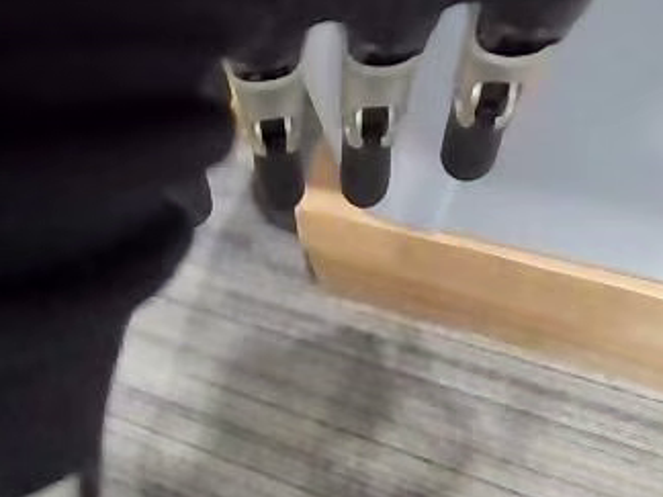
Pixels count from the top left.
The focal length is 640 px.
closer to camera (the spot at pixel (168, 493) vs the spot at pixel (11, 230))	The spot at pixel (11, 230).
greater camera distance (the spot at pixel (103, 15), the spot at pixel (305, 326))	The spot at pixel (305, 326).
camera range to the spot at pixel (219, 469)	605 mm.
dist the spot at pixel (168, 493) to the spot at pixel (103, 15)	614 mm.
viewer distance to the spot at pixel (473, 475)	614 mm.
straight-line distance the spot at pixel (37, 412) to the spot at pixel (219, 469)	551 mm.
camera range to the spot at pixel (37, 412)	91 mm.
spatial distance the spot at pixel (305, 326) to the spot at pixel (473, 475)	211 mm.
